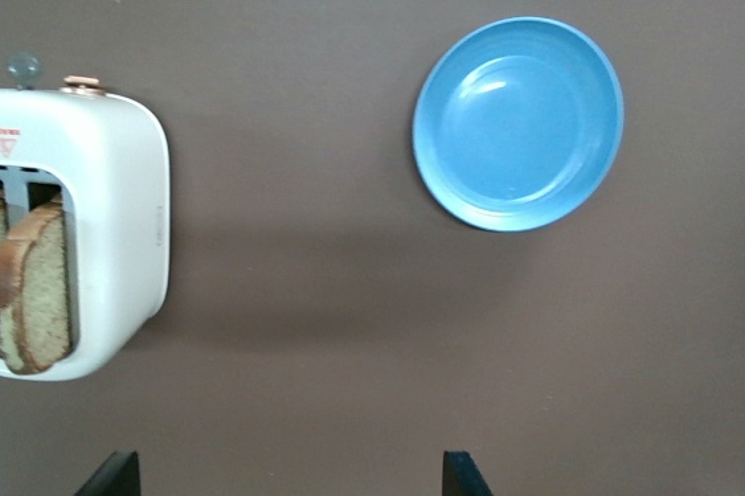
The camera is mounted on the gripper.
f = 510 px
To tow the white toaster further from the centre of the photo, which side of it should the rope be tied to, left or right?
left
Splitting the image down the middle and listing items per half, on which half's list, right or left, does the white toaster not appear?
right
